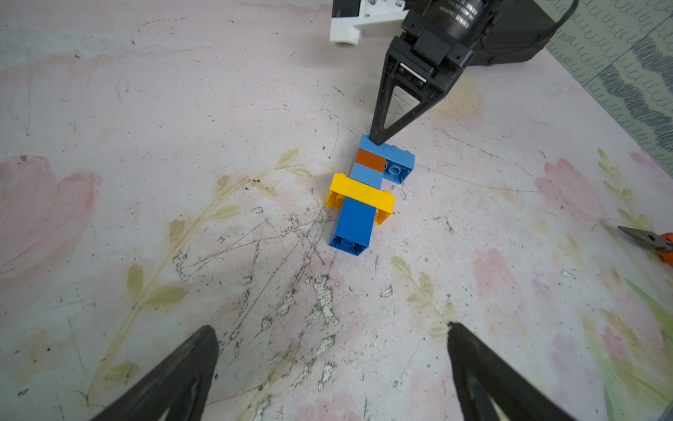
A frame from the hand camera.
required lateral move for the yellow brick near x=344, y=187: right
forward distance from the jaw tips along the tool axis to the long blue brick near x=351, y=235: 4.4 inches
the long blue brick near x=351, y=235 L/R of the fingertips: right
